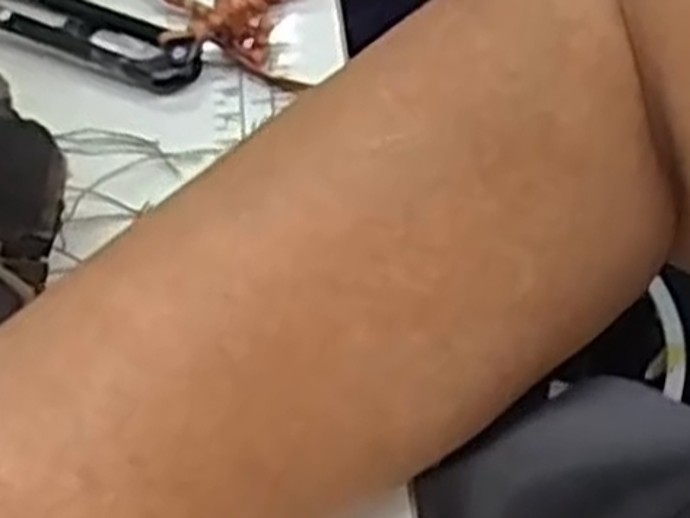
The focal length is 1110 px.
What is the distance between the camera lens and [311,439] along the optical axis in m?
0.235

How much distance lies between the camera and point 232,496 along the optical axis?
9.04 inches

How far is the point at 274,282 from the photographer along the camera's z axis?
0.769 feet

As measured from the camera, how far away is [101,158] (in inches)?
12.68

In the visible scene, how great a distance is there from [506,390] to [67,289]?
0.097m

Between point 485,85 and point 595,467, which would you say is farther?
point 595,467

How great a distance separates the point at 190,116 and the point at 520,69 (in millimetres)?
123

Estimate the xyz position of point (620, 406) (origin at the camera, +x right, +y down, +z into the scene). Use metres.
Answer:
(0.128, 0.069, 0.515)

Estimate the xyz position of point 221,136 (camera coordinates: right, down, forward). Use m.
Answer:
(-0.035, -0.036, 0.329)

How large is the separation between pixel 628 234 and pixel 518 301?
3.4 cm

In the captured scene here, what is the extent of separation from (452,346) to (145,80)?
0.474ft

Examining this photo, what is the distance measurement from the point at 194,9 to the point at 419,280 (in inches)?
5.99

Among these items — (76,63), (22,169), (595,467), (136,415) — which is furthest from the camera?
(595,467)

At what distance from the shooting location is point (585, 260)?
0.834ft

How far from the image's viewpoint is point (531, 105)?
243mm

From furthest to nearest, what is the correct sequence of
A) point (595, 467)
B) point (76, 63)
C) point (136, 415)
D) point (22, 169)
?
point (595, 467), point (76, 63), point (22, 169), point (136, 415)

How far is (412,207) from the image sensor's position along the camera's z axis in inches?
9.46

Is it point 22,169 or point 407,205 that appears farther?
point 22,169

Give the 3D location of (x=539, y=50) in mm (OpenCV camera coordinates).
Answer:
(43, -47, 244)

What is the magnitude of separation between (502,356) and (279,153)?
67 millimetres

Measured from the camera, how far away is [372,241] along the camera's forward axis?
0.782 feet

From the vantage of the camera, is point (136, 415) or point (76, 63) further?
point (76, 63)

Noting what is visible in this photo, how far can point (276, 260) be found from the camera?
0.773 ft
